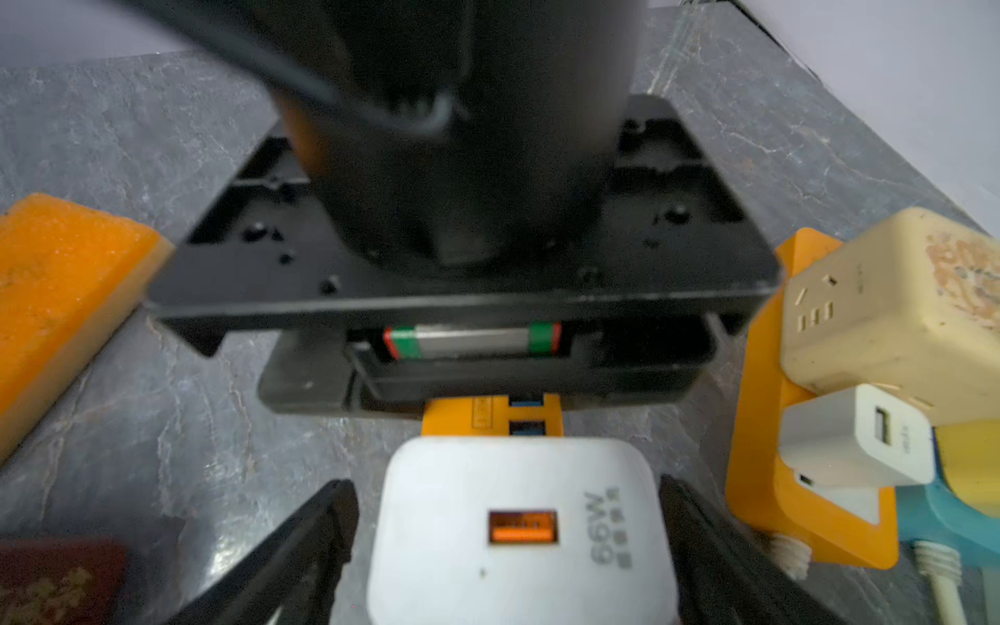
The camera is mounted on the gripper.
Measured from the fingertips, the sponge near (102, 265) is 0.217 metres away.
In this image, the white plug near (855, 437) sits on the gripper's right.
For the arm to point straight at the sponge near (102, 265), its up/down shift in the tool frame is 0.029 metres up.
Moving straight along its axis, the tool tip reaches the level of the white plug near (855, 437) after 0.027 metres.
